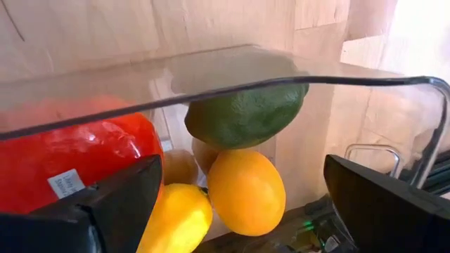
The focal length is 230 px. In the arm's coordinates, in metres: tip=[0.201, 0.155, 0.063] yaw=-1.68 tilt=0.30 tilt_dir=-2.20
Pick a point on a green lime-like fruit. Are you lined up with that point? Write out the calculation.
Green lime-like fruit: pixel (235, 120)
Spot straight below the gripper: (233, 143)
Gap right in the image ~ 0.000 m
Gap up in the image ~ 0.015 m
Image right, in the arm's axes = (cos(yaw), sin(yaw)) = (cos(-1.68), sin(-1.68)) = (-0.109, -0.994)
Image up, in the arm's axes = (-sin(yaw), cos(yaw)) = (0.994, -0.109)
Move = gap right * image right + gap up * image up = 0.000 * (-0.109, -0.994) + 0.015 * (0.994, -0.109) = (0.015, -0.002) m
Target = tip + move = (0.201, 0.155) + (0.015, -0.002) = (0.216, 0.153) m
Distance to move = sqrt(0.015**2 + (-0.002)**2) = 0.015 m
Lined up (within 0.02 m)? 0.015 < 0.02, so yes
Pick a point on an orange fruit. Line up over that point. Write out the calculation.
Orange fruit: pixel (246, 187)
Spot straight below the gripper: (233, 143)
Gap right in the image ~ 0.013 m
Gap up in the image ~ -0.041 m
Image right, in the arm's axes = (cos(yaw), sin(yaw)) = (cos(-1.68), sin(-1.68)) = (-0.109, -0.994)
Image up, in the arm's axes = (-sin(yaw), cos(yaw)) = (0.994, -0.109)
Move = gap right * image right + gap up * image up = 0.013 * (-0.109, -0.994) + (-0.041) * (0.994, -0.109) = (-0.042, -0.008) m
Target = tip + move = (0.201, 0.155) + (-0.042, -0.008) = (0.159, 0.147) m
Distance to move = sqrt((-0.042)**2 + (-0.008)**2) = 0.043 m
Lined up already (within 0.02 m)? 0.043 >= 0.02, so no
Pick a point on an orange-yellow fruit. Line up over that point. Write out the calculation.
Orange-yellow fruit: pixel (180, 166)
Spot straight below the gripper: (233, 143)
Gap right in the image ~ -0.028 m
Gap up in the image ~ -0.049 m
Image right, in the arm's axes = (cos(yaw), sin(yaw)) = (cos(-1.68), sin(-1.68)) = (-0.109, -0.994)
Image up, in the arm's axes = (-sin(yaw), cos(yaw)) = (0.994, -0.109)
Move = gap right * image right + gap up * image up = -0.028 * (-0.109, -0.994) + (-0.049) * (0.994, -0.109) = (-0.046, 0.033) m
Target = tip + move = (0.201, 0.155) + (-0.046, 0.033) = (0.155, 0.188) m
Distance to move = sqrt((-0.046)**2 + 0.033**2) = 0.057 m
Lined up already (within 0.02 m)? 0.057 >= 0.02, so no
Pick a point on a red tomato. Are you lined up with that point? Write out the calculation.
Red tomato: pixel (95, 147)
Spot straight below the gripper: (233, 143)
Gap right in the image ~ -0.063 m
Gap up in the image ~ 0.016 m
Image right, in the arm's axes = (cos(yaw), sin(yaw)) = (cos(-1.68), sin(-1.68)) = (-0.109, -0.994)
Image up, in the arm's axes = (-sin(yaw), cos(yaw)) = (0.994, -0.109)
Move = gap right * image right + gap up * image up = -0.063 * (-0.109, -0.994) + 0.016 * (0.994, -0.109) = (0.023, 0.061) m
Target = tip + move = (0.201, 0.155) + (0.023, 0.061) = (0.224, 0.216) m
Distance to move = sqrt(0.023**2 + 0.061**2) = 0.065 m
Lined up (within 0.02 m)? 0.065 >= 0.02, so no
